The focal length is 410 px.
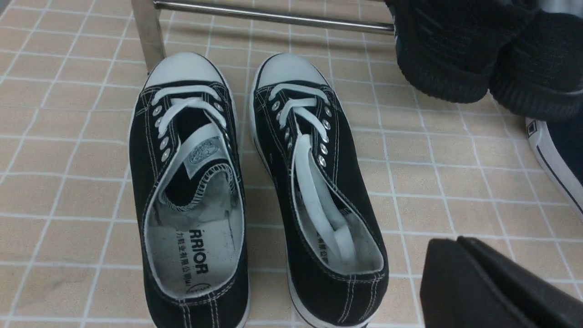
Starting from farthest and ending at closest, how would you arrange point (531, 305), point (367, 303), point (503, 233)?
point (503, 233) > point (367, 303) > point (531, 305)

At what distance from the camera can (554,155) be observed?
400 mm

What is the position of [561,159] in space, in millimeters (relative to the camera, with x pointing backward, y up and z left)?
(-392, 9, -255)

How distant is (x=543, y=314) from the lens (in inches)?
3.24

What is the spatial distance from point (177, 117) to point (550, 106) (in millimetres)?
305

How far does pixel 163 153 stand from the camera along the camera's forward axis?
276 millimetres

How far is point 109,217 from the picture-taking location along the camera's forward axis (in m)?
0.326

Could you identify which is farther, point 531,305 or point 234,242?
point 234,242

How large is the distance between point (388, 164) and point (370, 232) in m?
0.138

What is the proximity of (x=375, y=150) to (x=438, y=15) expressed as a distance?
0.131 m

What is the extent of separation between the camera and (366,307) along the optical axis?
0.826 feet

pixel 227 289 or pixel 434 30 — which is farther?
pixel 434 30

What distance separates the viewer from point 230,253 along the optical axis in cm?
29.7

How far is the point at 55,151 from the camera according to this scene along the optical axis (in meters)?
0.359

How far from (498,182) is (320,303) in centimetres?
23.8

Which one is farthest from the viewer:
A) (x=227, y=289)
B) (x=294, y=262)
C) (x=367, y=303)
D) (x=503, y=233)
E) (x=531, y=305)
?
(x=503, y=233)

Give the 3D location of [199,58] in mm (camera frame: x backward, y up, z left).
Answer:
(-376, 101, 86)

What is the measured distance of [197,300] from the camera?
0.215 m

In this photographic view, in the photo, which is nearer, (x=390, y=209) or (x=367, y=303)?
(x=367, y=303)

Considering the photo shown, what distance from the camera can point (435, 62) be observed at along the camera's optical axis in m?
0.349

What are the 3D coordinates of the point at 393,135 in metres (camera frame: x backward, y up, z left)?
(-0.419, 0.034, -0.102)

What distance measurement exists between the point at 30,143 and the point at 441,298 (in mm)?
377

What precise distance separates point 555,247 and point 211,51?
1.291 ft
